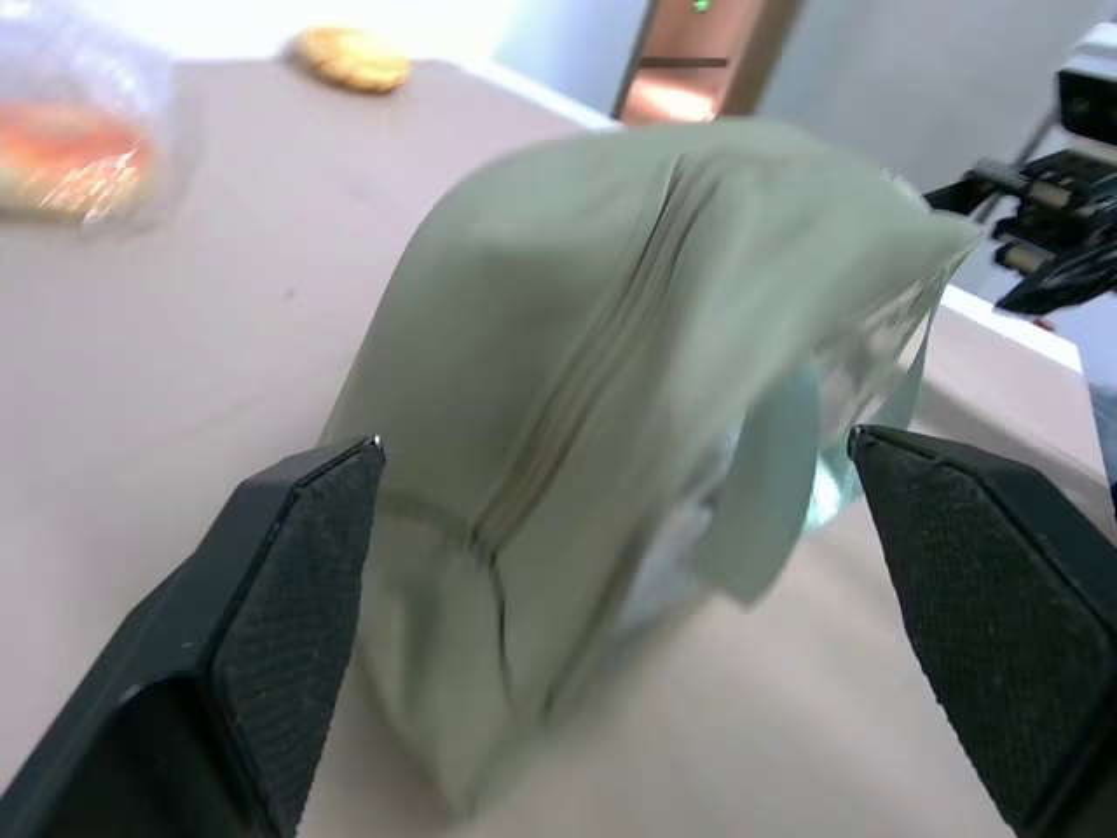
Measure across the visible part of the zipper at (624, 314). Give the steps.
Actual span ≈ 9.7 cm
Edge pixels: (487, 560), (713, 157)
Span in pixels = √((713 − 487)² + (560 − 157)²) = 462 px
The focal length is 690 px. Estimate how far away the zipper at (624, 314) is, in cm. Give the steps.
Depth = focal length × actual span / span in pixels = 690 × 9.7 / 462 = 14.5 cm
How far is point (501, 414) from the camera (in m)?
0.14
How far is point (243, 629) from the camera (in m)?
0.06
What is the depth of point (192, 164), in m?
0.44
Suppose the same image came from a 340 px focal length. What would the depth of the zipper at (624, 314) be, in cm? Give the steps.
Depth = focal length × actual span / span in pixels = 340 × 9.7 / 462 = 7.1 cm
